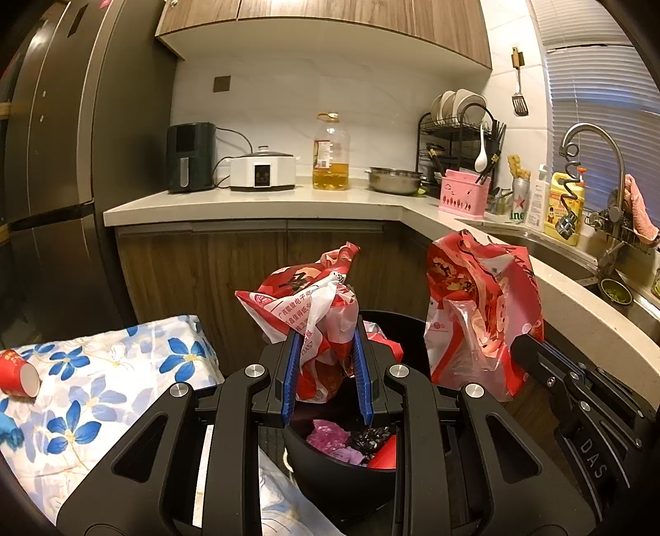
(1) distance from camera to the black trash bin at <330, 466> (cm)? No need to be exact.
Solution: approx. 14 cm
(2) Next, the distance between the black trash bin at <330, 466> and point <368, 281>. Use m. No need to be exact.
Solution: approx. 0.70 m
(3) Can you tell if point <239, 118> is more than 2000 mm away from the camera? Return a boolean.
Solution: false
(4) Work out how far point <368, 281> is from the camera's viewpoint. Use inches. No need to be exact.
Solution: approx. 32 in
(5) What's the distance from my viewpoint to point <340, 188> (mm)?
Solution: approx. 1013 mm
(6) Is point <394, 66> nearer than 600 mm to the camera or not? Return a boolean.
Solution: false
